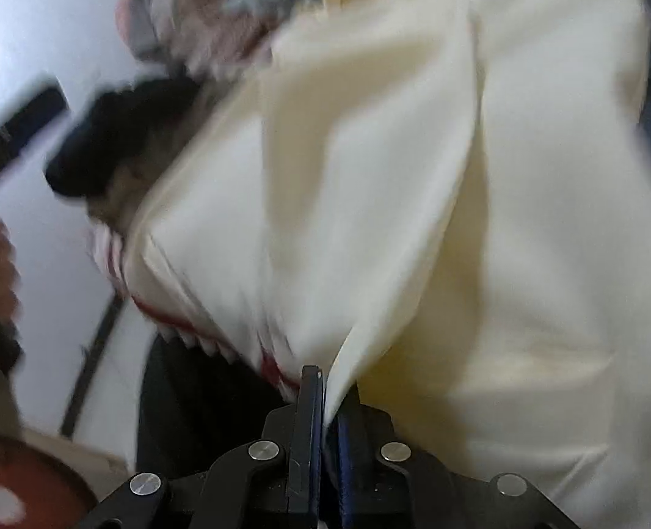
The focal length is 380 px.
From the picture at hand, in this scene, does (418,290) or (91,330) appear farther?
(91,330)

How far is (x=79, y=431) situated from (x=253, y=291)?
7.699 ft

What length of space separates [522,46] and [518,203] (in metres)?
0.071

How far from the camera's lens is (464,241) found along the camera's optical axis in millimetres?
107

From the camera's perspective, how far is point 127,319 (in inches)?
76.28

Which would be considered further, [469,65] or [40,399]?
[40,399]

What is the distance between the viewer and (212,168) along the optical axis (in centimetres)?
31.4

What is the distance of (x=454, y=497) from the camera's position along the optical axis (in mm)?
59

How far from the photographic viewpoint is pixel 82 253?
1883 mm

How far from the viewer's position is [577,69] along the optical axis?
8.8cm

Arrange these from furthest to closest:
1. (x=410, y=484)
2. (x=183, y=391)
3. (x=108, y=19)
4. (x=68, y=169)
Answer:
(x=108, y=19), (x=68, y=169), (x=183, y=391), (x=410, y=484)

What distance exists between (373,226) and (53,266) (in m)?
2.267

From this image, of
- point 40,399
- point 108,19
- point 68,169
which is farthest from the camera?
point 108,19

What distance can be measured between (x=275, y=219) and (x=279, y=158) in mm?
29

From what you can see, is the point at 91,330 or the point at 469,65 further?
the point at 91,330

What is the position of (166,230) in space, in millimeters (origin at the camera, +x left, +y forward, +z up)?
(136, 303, 30)

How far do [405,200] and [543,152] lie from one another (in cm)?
5.0

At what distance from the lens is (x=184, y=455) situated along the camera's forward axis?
0.301 m

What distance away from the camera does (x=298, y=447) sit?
78 mm

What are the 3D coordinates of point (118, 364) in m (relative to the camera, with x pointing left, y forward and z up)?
(1.101, 1.740, -0.524)

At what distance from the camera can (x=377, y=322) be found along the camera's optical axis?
0.355 feet

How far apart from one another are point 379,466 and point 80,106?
8.486 feet

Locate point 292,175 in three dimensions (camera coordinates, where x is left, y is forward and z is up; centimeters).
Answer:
(1.5, 16.6, 4.0)
